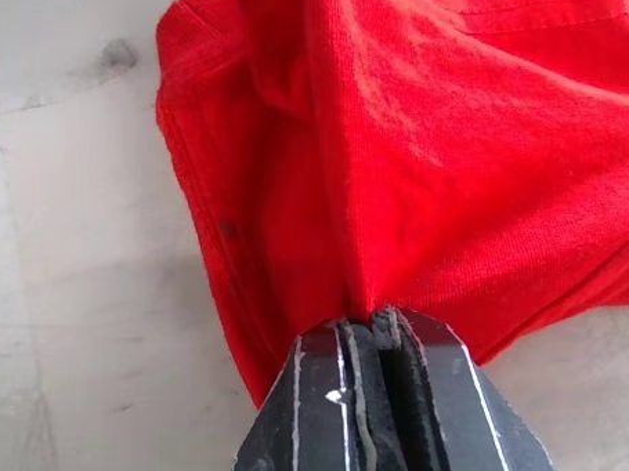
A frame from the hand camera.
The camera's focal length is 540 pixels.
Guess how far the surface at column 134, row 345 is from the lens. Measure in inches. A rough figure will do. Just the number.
5
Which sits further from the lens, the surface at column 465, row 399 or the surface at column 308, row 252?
surface at column 308, row 252
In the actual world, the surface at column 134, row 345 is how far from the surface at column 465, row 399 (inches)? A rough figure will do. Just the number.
3
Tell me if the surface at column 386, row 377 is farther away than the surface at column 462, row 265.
Nope.
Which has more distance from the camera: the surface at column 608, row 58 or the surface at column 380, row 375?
surface at column 608, row 58
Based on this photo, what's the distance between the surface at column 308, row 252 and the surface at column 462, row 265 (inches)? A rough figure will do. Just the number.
1
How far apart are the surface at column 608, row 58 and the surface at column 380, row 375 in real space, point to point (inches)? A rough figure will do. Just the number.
4
